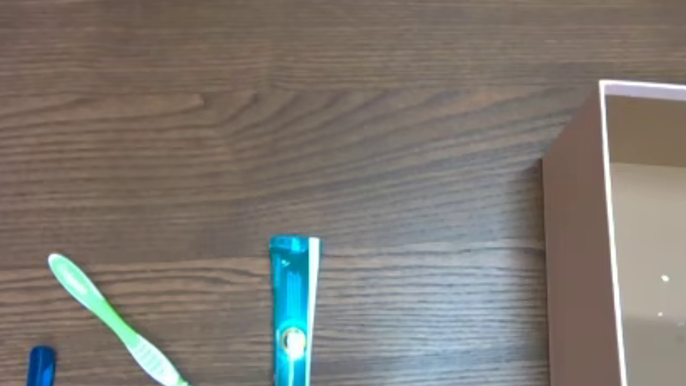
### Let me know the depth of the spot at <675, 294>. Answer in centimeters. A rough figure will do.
Approx. 34 centimeters

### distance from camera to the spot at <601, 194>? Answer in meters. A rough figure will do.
Approx. 0.27 meters

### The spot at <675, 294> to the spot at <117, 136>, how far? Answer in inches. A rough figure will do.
Approx. 16 inches

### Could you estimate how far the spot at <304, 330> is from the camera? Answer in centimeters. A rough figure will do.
Approx. 33 centimeters

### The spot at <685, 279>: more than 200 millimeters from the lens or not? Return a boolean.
True

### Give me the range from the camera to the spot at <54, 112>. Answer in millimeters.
Approx. 411 millimeters

